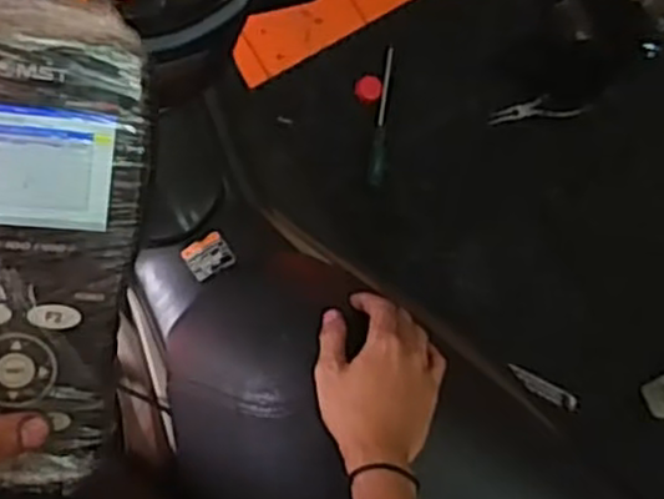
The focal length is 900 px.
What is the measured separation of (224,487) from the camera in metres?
0.719

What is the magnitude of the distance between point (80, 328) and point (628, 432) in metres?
1.337

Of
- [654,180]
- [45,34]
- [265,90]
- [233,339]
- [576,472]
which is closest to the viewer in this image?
[45,34]

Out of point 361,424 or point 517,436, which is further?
point 517,436

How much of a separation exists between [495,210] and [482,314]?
0.181m

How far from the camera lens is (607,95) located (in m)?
1.606

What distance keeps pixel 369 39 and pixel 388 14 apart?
0.056 metres

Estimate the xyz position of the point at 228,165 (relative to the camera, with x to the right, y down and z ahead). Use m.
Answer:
(-0.107, -0.085, 0.913)

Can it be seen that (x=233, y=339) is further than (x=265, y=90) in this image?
No

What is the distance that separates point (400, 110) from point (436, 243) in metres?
0.236

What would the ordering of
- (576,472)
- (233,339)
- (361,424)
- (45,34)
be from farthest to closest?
(576,472) → (233,339) → (361,424) → (45,34)

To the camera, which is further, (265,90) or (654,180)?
(654,180)

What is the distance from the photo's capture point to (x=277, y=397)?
707 millimetres

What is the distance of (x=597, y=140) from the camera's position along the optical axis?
160.4cm

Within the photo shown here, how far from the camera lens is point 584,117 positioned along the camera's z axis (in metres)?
1.600

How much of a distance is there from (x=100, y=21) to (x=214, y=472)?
0.455m

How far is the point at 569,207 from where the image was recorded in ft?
5.215

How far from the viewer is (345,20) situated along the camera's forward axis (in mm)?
1542

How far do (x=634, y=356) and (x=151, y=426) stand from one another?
0.968m

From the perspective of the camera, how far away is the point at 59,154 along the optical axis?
0.380 meters

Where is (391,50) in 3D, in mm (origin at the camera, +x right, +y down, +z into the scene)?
(97, -335, 1551)

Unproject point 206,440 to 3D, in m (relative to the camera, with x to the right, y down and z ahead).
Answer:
(-0.105, 0.159, 0.737)

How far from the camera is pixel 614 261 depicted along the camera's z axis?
1.599 meters
